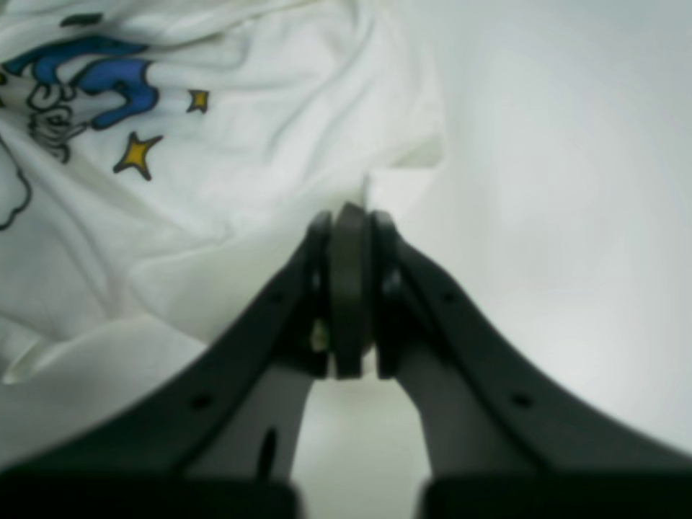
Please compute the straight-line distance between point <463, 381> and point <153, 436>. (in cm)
Roughly 4.5 centimetres.
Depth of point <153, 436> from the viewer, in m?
Close to 0.052 metres.
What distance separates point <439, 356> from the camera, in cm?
Point <439, 356> sits about 7.4 centimetres away.
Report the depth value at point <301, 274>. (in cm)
It's roughly 9.3 centimetres from the lens.
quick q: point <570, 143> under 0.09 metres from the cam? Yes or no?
No.
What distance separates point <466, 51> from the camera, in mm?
Roughly 232 millimetres from the viewpoint.
